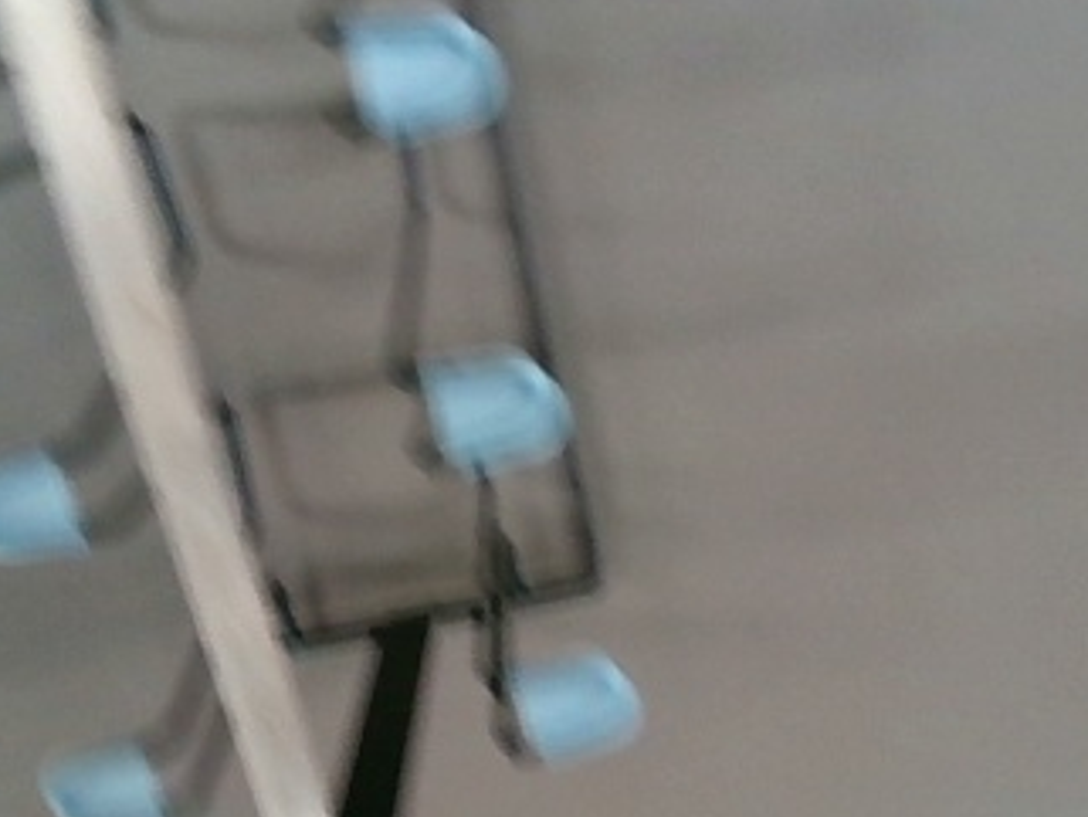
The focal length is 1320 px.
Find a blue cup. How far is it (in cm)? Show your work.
Pixel: (432, 76)
Edge pixels: (352, 85), (499, 58)
Span in pixels = √((499 - 352)² + (85 - 58)²) = 149 px
True span ≈ 2.8 cm
Depth = focal length · true span / span in pixels = 1320 · 2.8 / 149 = 24.8 cm
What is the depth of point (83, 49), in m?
0.212
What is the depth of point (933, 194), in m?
0.399
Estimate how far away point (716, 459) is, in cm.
42.9
